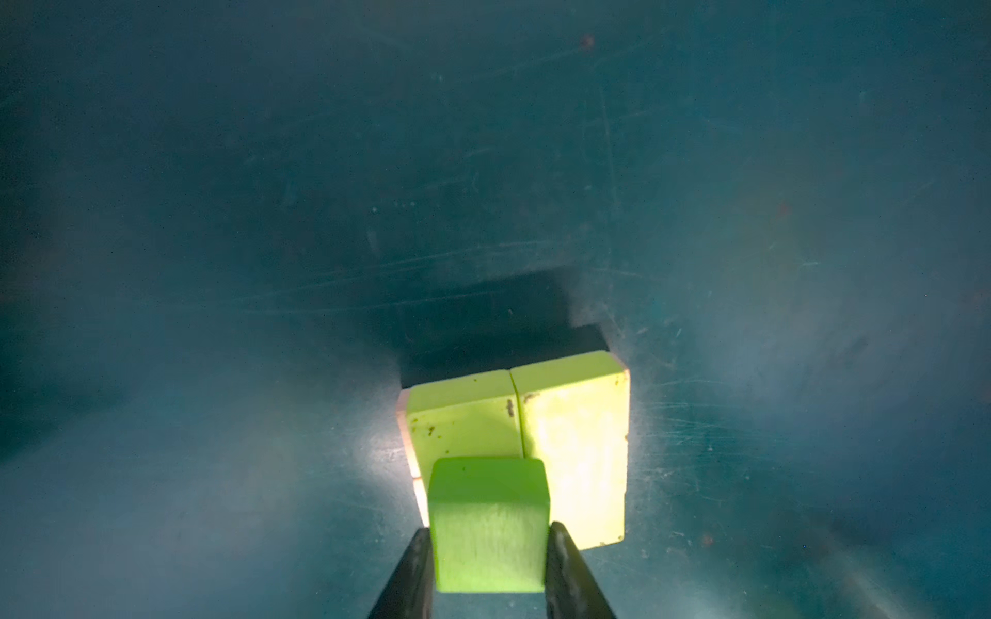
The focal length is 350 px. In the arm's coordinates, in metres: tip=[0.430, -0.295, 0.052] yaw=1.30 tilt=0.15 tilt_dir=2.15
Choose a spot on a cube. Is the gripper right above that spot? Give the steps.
Cube: pixel (489, 515)
Where the gripper would land: (485, 538)
Offset right in the picture ≈ 0.001 m
Offset up in the picture ≈ 0.013 m
Picture right, in the arm's axes = (cos(yaw), sin(yaw)) = (cos(1.30), sin(1.30)) = (0.267, 0.964)
Picture up, in the arm's axes = (-sin(yaw), cos(yaw)) = (-0.964, 0.267)
Move = offset right × picture right + offset up × picture up = 0.001 × (0.267, 0.964) + 0.013 × (-0.964, 0.267) = (-0.012, 0.004) m
Goal = tip + move = (0.430, -0.295) + (-0.012, 0.004) = (0.418, -0.291) m
Length of the move = √((-0.012)² + 0.004²) = 0.013 m
Lined up (within 0.02 m)? 0.013 < 0.02, so yes
